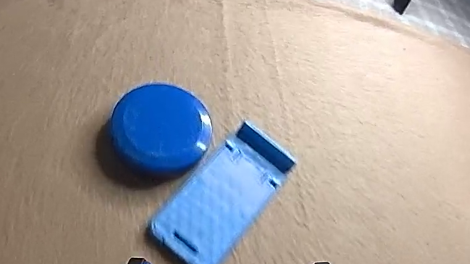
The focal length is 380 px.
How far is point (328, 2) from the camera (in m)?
0.274
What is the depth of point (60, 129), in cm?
17.2
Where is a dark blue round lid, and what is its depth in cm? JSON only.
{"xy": [160, 138], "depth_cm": 17.0}
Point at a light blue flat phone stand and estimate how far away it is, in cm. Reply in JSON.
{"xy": [222, 205], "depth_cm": 17.4}
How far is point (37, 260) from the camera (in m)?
0.144
